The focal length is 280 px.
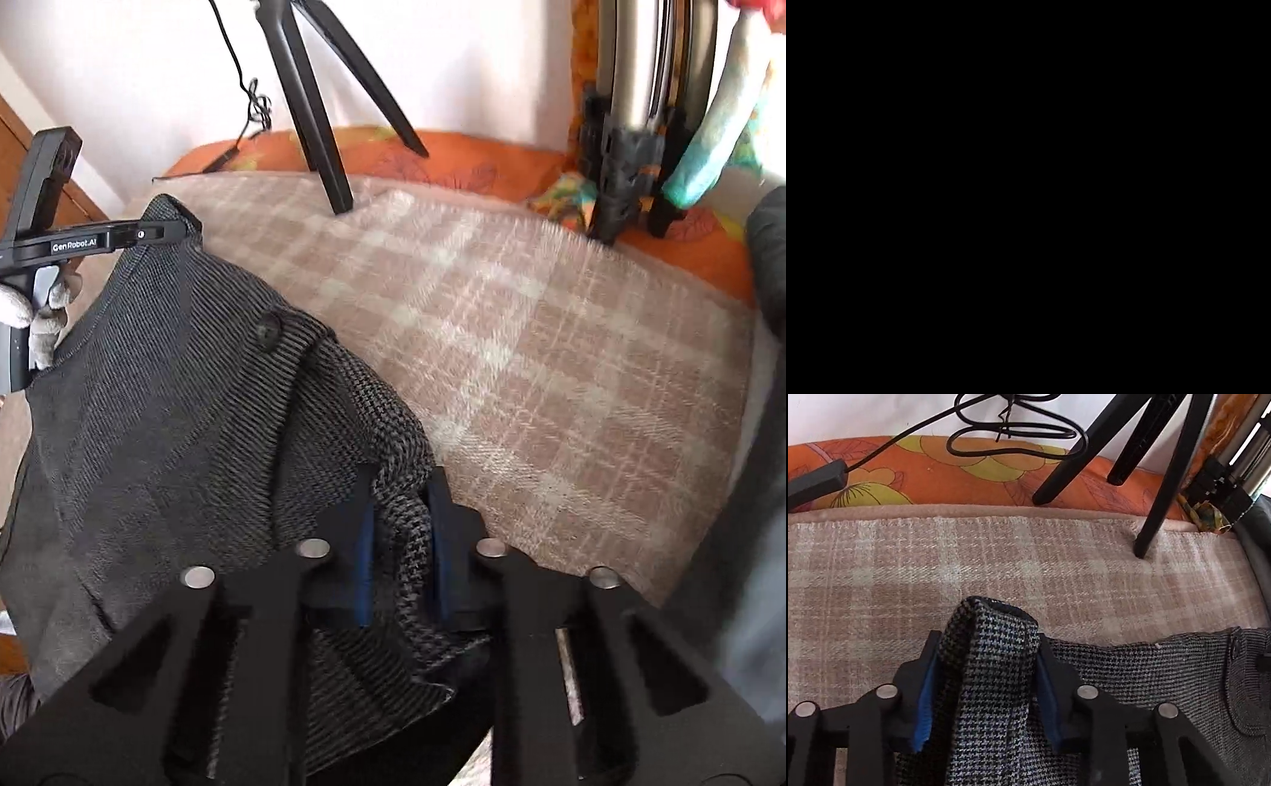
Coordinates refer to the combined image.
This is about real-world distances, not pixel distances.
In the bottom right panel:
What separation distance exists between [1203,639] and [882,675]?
0.205 m

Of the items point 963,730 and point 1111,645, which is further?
point 1111,645

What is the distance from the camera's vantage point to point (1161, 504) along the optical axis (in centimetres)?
16.3

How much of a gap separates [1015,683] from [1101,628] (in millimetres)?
76

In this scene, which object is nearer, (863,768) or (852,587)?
(863,768)

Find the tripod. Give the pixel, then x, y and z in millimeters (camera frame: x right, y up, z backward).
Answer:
(1167, 413), at (91, 105, -132)

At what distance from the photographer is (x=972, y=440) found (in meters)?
0.195

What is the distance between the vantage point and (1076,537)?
0.180 metres

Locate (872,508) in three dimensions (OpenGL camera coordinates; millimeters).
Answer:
(-92, 48, -140)

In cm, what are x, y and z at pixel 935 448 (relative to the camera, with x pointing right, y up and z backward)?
(-6.8, 10.6, -18.0)

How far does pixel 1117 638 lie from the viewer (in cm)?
16.1

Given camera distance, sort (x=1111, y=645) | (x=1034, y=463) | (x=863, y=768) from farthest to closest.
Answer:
(x=1034, y=463) → (x=1111, y=645) → (x=863, y=768)

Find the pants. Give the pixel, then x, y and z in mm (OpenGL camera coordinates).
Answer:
(1144, 697), at (69, -63, -145)

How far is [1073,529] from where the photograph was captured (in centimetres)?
18.2

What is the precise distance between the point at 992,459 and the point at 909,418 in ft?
0.241

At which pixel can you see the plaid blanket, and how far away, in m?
(806, 589), 0.108 m

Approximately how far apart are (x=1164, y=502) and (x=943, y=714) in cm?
17.3

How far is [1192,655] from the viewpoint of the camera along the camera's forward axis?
0.167m

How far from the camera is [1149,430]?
0.502ft

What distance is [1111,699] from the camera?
79mm
